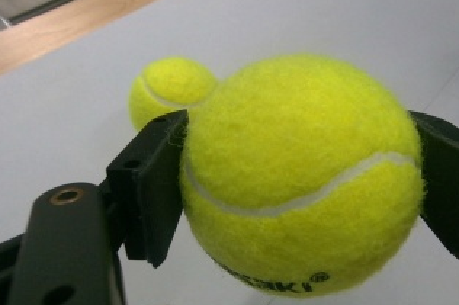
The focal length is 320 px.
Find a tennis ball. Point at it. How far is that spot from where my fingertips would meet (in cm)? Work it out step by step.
Where the fingertips would meet: pixel (288, 146), depth ≈ 10.8 cm
Tennis ball: pixel (301, 177), depth ≈ 5.6 cm
Forward = object depth - fingertip depth = 5.6 - 10.8 = -5.2 cm
Right of the fingertips ≈ 0.0 cm
Down from the fingertips ≈ 0.8 cm
Total distance = √(forward² + right² + down²) = √((-5.2)² + 0.0² + 0.8²) = 5.3 cm
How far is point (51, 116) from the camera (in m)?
0.251
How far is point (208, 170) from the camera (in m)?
0.062
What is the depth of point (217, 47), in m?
0.308
